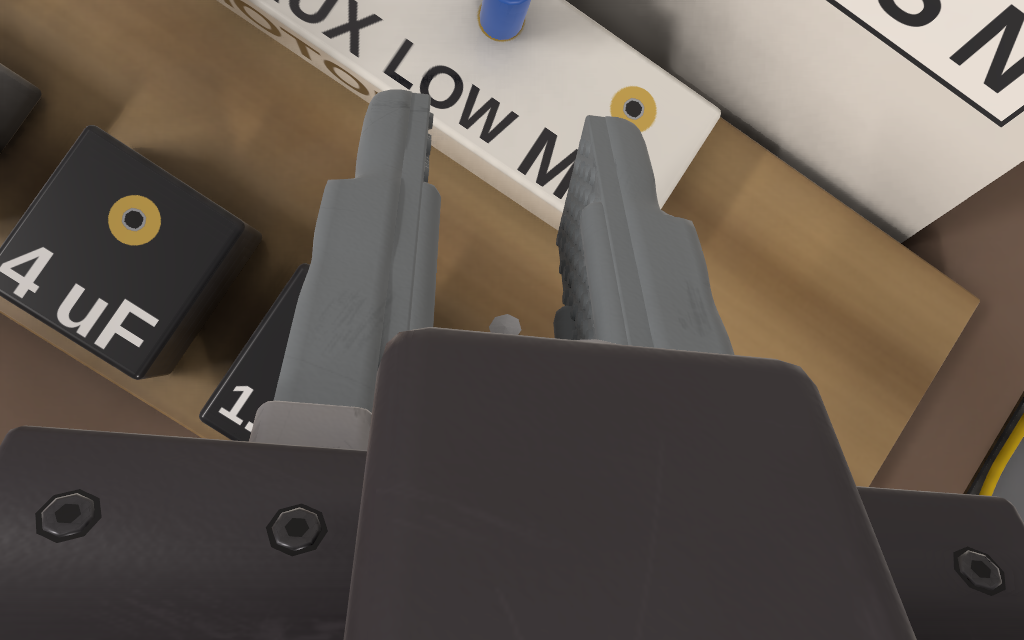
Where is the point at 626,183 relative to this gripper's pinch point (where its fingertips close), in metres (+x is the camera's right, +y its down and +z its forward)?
(0.021, 0.007, -0.023)

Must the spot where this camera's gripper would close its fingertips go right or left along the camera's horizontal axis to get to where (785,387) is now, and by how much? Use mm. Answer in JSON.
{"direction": "right", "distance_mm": 21}

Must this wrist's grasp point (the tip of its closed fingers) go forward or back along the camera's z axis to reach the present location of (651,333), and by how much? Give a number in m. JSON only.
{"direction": "back", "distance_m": 0.048}

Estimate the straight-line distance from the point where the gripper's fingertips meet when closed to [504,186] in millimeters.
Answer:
87

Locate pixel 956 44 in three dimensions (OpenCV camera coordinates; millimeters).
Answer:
(120, -74, 223)

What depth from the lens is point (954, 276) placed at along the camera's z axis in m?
0.287

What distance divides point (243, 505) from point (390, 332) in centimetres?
3.5

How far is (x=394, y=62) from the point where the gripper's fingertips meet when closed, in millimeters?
84

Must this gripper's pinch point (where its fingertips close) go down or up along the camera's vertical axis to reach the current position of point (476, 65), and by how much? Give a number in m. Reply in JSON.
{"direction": "up", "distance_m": 0.041}

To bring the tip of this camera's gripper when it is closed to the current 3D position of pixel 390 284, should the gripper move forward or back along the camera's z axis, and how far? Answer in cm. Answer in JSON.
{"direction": "back", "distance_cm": 4.9}

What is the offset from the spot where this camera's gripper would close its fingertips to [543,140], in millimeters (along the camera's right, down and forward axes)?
(11, -21, 72)

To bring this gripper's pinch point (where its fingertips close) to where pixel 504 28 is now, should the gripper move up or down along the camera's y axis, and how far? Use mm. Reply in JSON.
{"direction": "up", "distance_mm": 48}

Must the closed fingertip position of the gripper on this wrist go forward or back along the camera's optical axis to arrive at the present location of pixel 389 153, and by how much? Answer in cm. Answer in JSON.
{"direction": "back", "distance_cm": 2.8}

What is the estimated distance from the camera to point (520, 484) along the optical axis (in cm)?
4.8

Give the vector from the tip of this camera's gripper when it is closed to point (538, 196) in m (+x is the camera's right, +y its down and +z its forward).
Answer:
(0.010, -0.006, 0.073)

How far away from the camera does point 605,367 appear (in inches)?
2.21

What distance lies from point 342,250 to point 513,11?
12.0 cm

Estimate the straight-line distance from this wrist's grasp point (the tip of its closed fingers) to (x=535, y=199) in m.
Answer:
0.079

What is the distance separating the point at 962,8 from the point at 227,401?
21.7cm

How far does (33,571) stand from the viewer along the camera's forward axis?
0.062 meters
